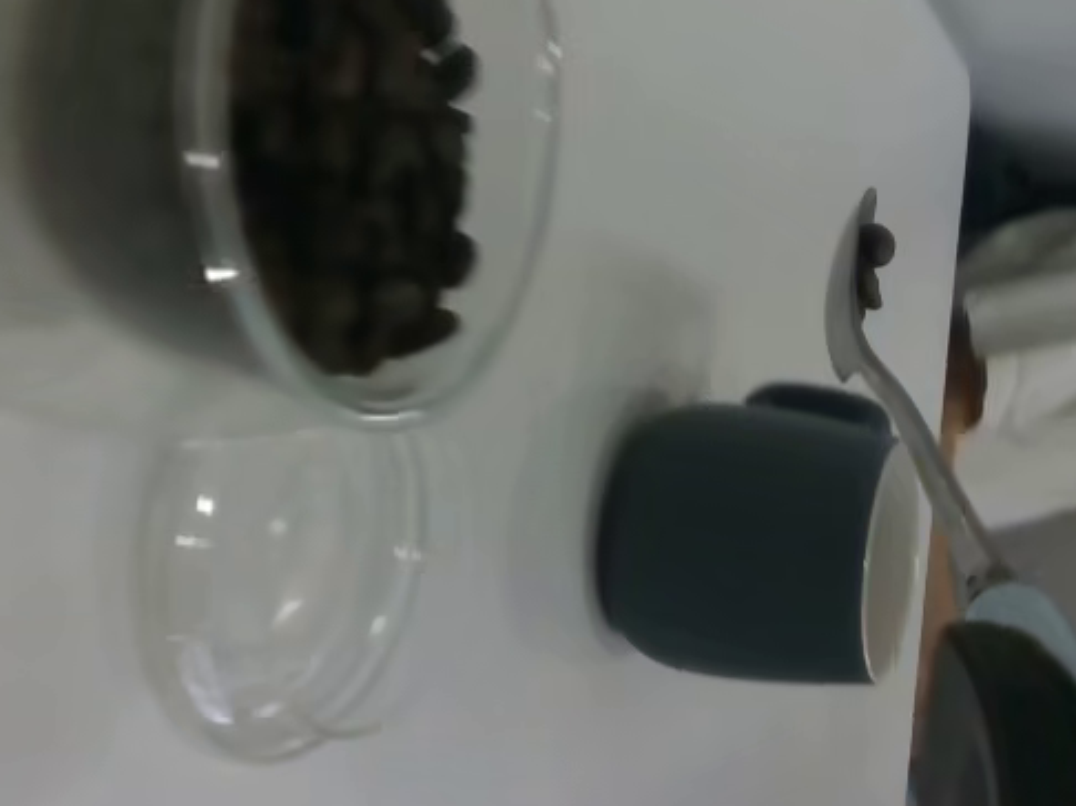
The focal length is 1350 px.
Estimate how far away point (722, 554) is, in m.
0.423
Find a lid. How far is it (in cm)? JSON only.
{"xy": [282, 543], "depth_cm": 30.1}
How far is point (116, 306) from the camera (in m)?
0.199
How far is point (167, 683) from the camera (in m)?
0.272
